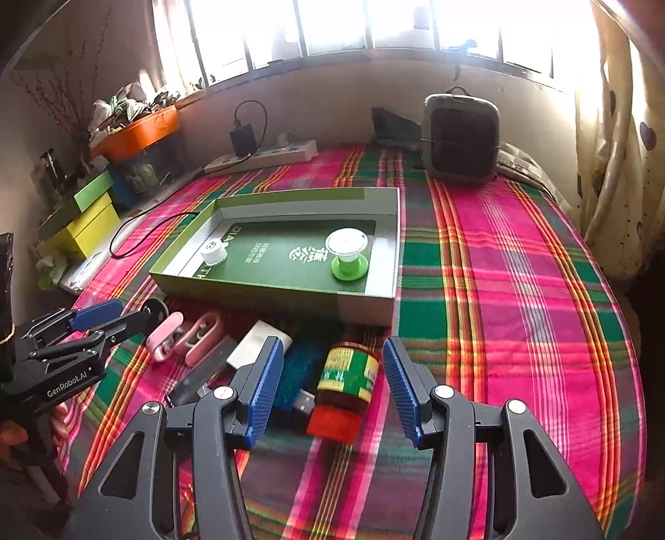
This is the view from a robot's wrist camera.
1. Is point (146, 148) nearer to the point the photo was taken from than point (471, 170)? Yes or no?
No.
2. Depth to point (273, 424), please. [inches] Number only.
5.6
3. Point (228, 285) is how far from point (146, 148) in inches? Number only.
21.5
